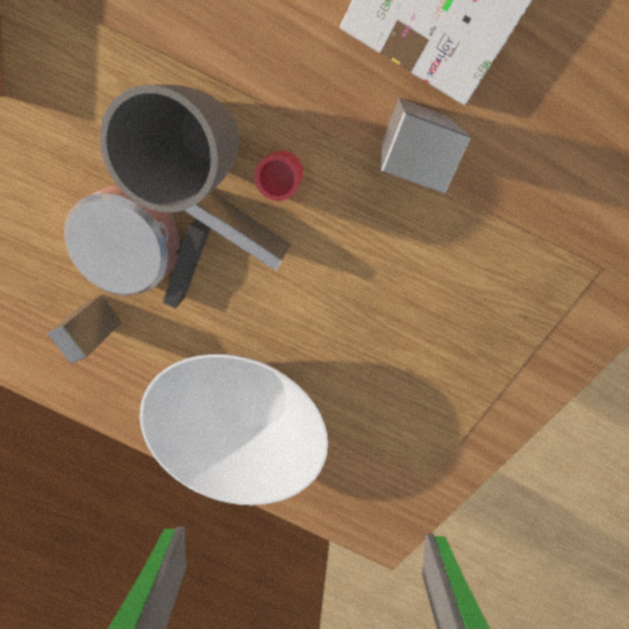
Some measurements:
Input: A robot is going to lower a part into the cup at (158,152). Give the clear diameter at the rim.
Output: 63 millimetres
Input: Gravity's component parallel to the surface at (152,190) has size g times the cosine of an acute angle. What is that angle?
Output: 1°
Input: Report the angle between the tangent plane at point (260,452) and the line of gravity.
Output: 40°
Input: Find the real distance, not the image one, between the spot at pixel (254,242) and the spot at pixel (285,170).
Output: 60 millimetres
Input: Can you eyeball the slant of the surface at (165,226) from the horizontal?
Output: 89°
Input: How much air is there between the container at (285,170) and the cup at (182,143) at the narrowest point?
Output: 16 millimetres
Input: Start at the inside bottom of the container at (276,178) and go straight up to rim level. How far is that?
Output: 22 millimetres
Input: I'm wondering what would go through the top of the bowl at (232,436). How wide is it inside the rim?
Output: 160 millimetres
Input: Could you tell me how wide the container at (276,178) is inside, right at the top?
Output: 26 millimetres
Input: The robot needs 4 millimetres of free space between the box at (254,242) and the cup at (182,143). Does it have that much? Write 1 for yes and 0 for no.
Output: 1
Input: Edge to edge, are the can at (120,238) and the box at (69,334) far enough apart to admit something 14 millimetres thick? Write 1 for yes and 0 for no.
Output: 1
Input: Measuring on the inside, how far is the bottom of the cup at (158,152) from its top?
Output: 88 millimetres
